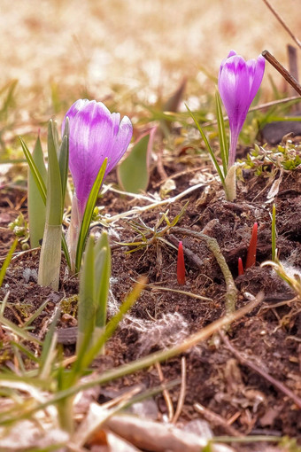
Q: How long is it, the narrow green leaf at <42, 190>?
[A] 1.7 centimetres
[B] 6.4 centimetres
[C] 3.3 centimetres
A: B
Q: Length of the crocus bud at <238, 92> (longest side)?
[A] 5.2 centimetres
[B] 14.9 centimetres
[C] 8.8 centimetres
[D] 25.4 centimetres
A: A
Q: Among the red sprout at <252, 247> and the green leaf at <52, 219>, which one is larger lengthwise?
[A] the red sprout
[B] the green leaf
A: B
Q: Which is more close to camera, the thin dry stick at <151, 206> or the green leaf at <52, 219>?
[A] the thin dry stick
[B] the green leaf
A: B
